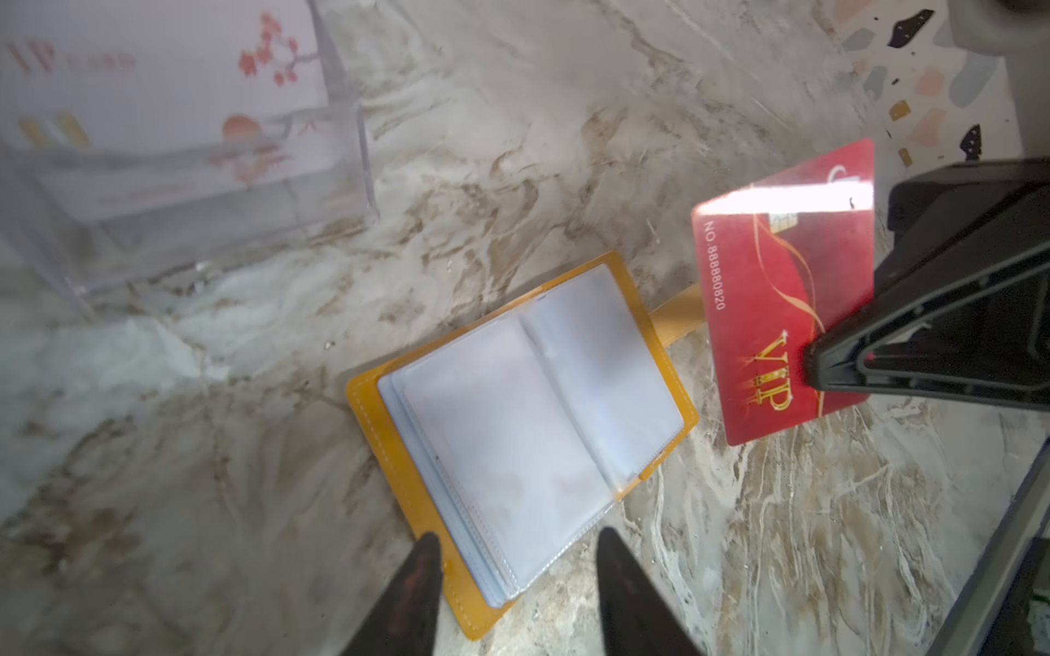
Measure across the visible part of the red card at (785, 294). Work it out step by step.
True size ≈ 5.4 cm
Edges: (705, 307), (872, 281)
Apparent size = √((872 - 705)² + (307 - 281)²) = 169 px
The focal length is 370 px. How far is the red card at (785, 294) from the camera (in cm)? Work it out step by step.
Depth = focal length · true size / apparent size = 370 · 5.4 / 169 = 11.8 cm
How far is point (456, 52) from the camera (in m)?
0.218
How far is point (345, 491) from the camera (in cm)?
13.8
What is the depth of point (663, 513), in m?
0.192
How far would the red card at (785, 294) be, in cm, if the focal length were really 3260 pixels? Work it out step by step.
Depth = focal length · true size / apparent size = 3260 · 5.4 / 169 = 104.2 cm
